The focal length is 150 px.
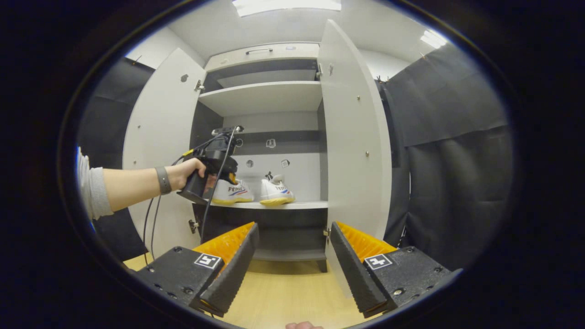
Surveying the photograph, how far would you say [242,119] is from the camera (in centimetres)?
69.5

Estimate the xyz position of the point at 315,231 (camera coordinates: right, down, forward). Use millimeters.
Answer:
(93, 303, 557)

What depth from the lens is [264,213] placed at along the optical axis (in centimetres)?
62.3

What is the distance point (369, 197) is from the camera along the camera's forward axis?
17.5 centimetres

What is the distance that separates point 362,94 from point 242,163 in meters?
0.632

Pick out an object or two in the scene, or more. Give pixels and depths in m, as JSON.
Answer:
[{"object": "shoe cabinet", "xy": [265, 98], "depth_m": 0.533}]

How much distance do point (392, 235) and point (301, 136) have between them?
1.136 metres

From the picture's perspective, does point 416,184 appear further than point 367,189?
Yes

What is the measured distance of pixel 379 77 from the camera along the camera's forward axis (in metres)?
0.906

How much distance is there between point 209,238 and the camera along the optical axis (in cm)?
45.1

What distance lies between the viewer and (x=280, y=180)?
477 millimetres

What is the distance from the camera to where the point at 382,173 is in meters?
0.145

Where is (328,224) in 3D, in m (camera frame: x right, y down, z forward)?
(0.100, 0.183, 0.379)

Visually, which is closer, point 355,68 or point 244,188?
point 355,68

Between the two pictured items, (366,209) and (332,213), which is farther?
(332,213)

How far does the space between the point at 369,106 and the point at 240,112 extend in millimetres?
660

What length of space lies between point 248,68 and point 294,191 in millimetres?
667

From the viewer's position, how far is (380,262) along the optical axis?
60 millimetres
